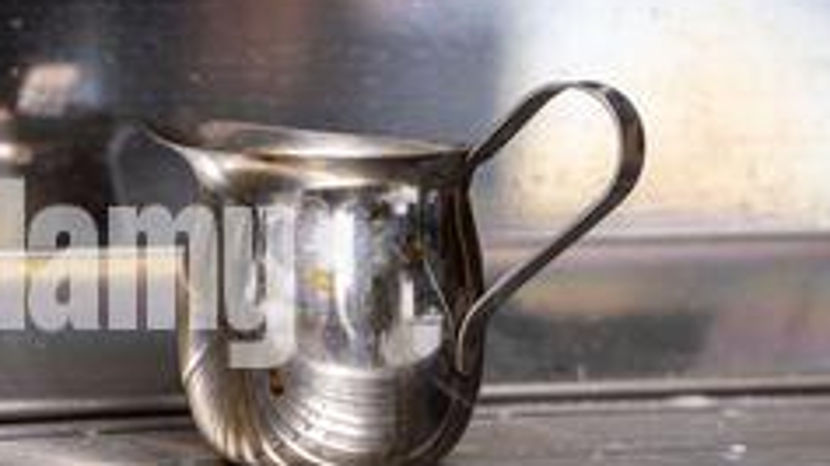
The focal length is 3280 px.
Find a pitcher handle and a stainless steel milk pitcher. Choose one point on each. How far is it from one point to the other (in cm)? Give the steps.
Pitcher handle: pixel (576, 225), depth ≈ 69.1 cm
Stainless steel milk pitcher: pixel (348, 289), depth ≈ 68.3 cm
Gap across the image ≈ 5.0 cm
Depth gap = 69.1 − 68.3 = 0.8 cm
Distance = √(gap across the image² + depth gap²) = √(5.0² + 0.8²) = 5.1 cm
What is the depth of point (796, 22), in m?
0.84
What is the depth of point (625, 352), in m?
0.82
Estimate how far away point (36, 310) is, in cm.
79.2
